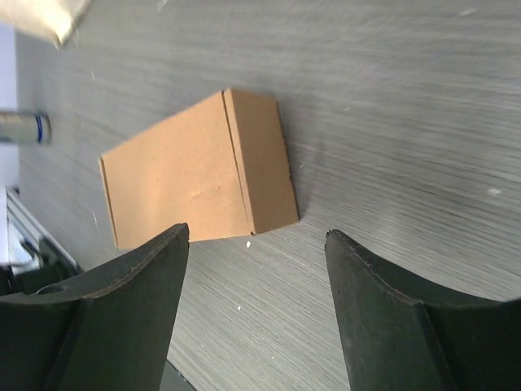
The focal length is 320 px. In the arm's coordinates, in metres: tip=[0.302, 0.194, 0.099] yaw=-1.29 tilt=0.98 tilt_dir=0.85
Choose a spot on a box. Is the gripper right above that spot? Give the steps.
Box: pixel (208, 169)
Where the gripper would land: (335, 212)
Gap right in the picture ≈ -0.066 m
Gap up in the picture ≈ 0.028 m
Picture right, in the arm's axes = (cos(yaw), sin(yaw)) = (cos(-1.29), sin(-1.29)) = (0.277, -0.961)
Picture up, in the arm's axes = (-sin(yaw), cos(yaw)) = (0.961, 0.277)
Move = gap right * picture right + gap up * picture up = -0.066 * (0.277, -0.961) + 0.028 * (0.961, 0.277) = (0.009, 0.071) m
Goal = tip + move = (0.302, 0.194) + (0.009, 0.071) = (0.311, 0.265) m
Length of the move = sqrt(0.009^2 + 0.071^2) = 0.072 m
Lined up (within 0.02 m)? 0.072 >= 0.02, so no
